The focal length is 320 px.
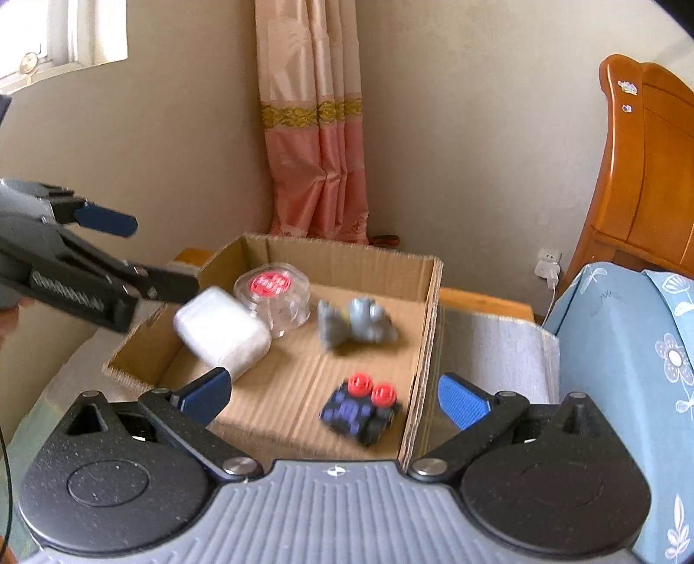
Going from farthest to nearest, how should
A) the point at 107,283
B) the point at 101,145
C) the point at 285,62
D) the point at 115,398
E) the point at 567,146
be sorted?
the point at 567,146, the point at 285,62, the point at 101,145, the point at 115,398, the point at 107,283

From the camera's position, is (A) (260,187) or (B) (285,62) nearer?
(B) (285,62)

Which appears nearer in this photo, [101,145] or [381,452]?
[381,452]

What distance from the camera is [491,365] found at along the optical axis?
31.1 centimetres

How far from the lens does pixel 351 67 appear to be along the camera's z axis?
0.615 m

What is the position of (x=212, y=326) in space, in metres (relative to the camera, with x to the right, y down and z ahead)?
(-0.112, 0.027, 0.283)

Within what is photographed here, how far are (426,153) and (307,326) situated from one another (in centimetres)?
77.1

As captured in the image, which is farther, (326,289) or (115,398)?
(326,289)

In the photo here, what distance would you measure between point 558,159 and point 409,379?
2.889 ft

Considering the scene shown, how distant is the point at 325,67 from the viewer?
0.541m

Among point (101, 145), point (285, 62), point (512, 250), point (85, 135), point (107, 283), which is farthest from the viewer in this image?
point (512, 250)

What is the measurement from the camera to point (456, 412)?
11.1cm

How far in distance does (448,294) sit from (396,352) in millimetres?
139

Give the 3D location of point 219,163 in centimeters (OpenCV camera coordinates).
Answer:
(-24.9, -29.0, 62.4)

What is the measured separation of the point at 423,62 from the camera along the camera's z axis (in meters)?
0.713

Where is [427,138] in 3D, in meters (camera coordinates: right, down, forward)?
(0.273, -0.475, 0.851)

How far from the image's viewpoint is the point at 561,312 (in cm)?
77.1

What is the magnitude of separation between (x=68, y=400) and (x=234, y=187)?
574 millimetres

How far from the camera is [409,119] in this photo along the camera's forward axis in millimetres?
836

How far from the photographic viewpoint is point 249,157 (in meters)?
0.714

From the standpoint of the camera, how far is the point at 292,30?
0.482 m

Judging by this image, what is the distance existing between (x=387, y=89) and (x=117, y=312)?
37.54 inches

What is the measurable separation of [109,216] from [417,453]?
0.308m
